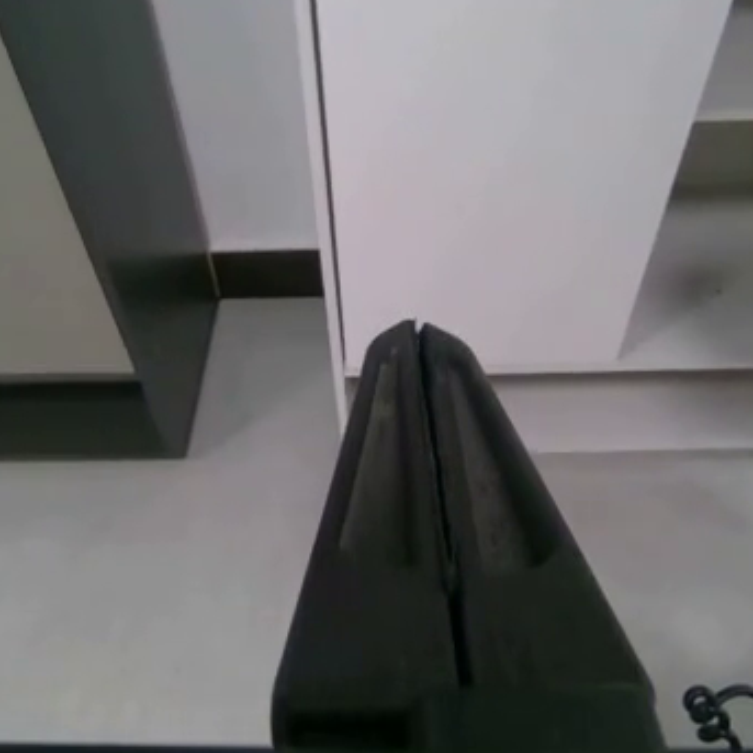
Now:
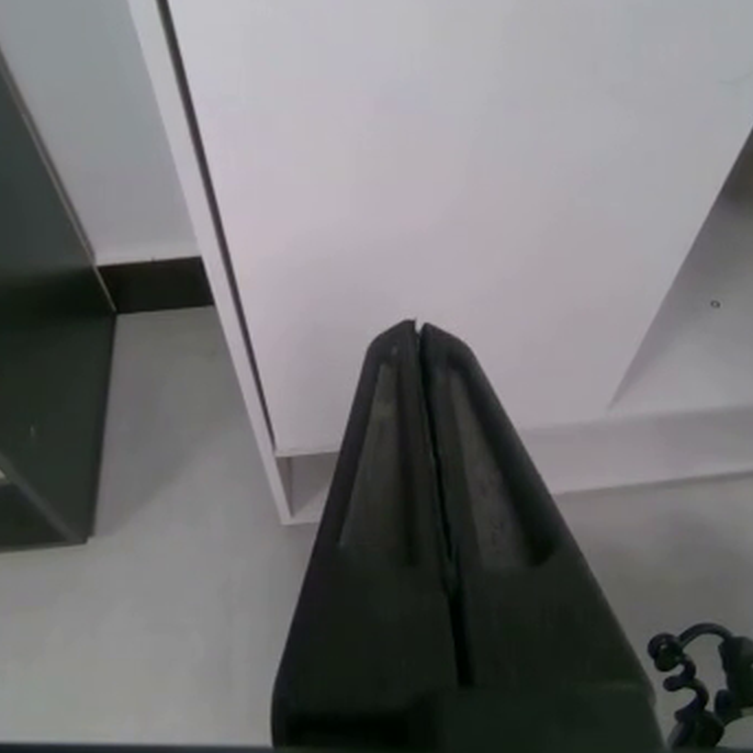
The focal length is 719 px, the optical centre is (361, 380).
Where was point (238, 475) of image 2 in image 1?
[308, 423]
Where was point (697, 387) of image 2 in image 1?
[696, 349]
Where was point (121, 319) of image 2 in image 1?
[223, 303]
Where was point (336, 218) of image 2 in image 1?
[405, 152]
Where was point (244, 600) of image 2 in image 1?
[306, 514]
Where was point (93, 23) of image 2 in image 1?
[237, 53]
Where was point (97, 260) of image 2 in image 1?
[211, 247]
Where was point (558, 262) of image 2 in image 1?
[568, 204]
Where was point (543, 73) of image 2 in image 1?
[549, 46]
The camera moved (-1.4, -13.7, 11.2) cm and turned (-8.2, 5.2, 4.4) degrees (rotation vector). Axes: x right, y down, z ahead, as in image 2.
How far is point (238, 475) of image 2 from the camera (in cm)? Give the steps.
In image 1: (308, 423)
Lens distortion: small
Without the rotation = (308, 423) rotated by (8.2, -5.2, -4.4) degrees = (241, 326)
Disparity in y = 326 - 475 = -149 px
Pixels from centre = 326 - 380 = -54 px
Depth = (focal length * move down - pixels from centre * move ahead) / disparity = (719 * (-13.7) - (-54) * 11.2) / (-149) = (-9850.3 - (-604.8)) / (-149) = -9245.5 / (-149) = 62.1 cm
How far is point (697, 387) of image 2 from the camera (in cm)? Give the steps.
In image 1: (696, 349)
Lens distortion: small
Without the rotation = (696, 349) rotated by (8.2, -5.2, -4.4) degrees = (618, 225)
Disparity in y = 225 - 387 = -162 px
Pixels from centre = 225 - 380 = -155 px
Depth = (focal length * move down - pixels from centre * move ahead) / disparity = (719 * (-13.7) - (-155) * 11.2) / (-162) = (-9850.3 - (-1736)) / (-162) = -8114.3 / (-162) = 50.1 cm
